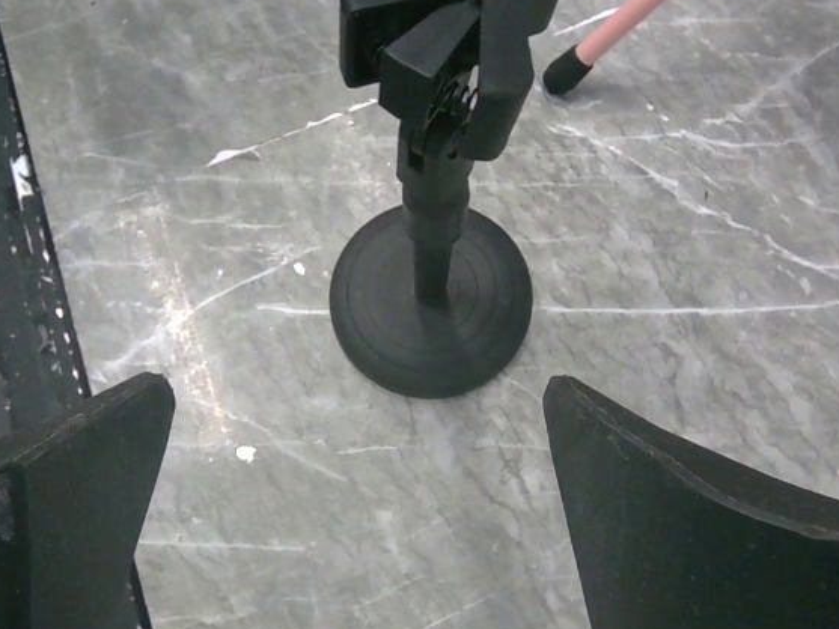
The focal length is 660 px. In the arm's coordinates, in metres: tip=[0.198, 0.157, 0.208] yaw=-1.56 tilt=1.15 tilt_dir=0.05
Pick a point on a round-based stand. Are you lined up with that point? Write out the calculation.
Round-based stand: at (430, 351)
Where the gripper would land if lowered vertically: (401, 450)
Gap right in the picture ≈ 0.017 m
Gap up in the picture ≈ 0.050 m
Picture right, in the arm's axes = (cos(yaw), sin(yaw)) = (cos(-1.56), sin(-1.56)) = (0.011, -1.000)
Picture up, in the arm's axes = (-sin(yaw), cos(yaw)) = (1.000, 0.011)
Move = gap right × picture right + gap up × picture up = 0.017 × (0.011, -1.000) + 0.050 × (1.000, 0.011) = (0.050, -0.016) m
Goal = tip + move = (0.198, 0.157) + (0.050, -0.016) = (0.248, 0.141) m
Length of the move = √(0.050² + (-0.016)²) = 0.052 m
Lined up (within 0.02 m)? 0.052 ≥ 0.02, so no
